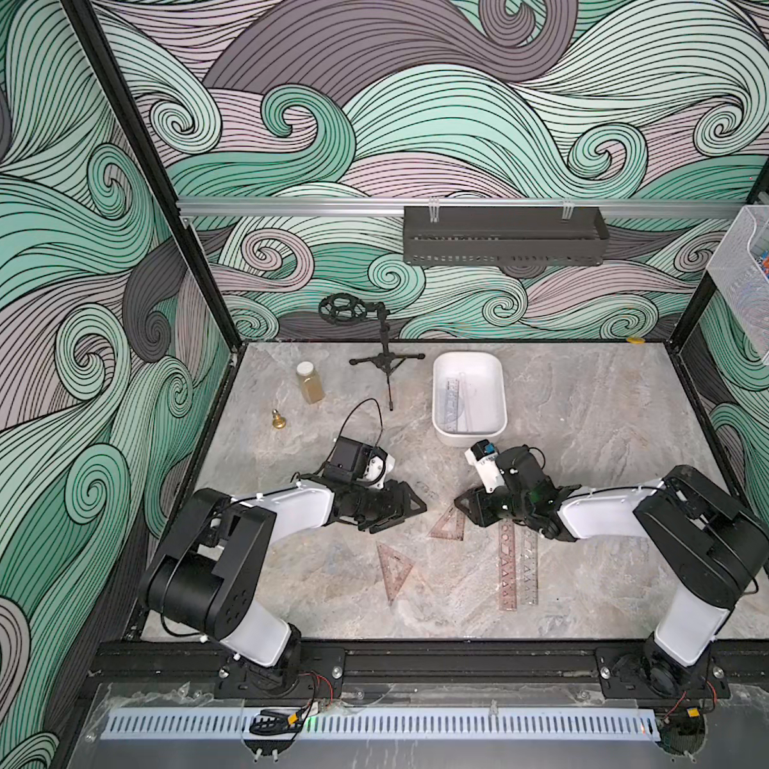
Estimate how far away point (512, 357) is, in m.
1.210
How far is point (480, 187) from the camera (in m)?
0.958
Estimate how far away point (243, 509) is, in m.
0.506
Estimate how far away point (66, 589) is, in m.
0.711
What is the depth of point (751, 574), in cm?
47.5
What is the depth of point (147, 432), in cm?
90.9
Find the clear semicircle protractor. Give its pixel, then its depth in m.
(453, 402), 1.107 m
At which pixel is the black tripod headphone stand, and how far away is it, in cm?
(345, 309), 97.0 cm
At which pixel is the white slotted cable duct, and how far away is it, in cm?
(639, 723), 70.5 cm
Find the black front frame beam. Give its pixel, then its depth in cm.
(96, 661), 76.3 cm
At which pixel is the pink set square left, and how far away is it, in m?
(396, 569), 0.856 m
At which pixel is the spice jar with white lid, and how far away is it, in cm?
(313, 392), 108.7 cm
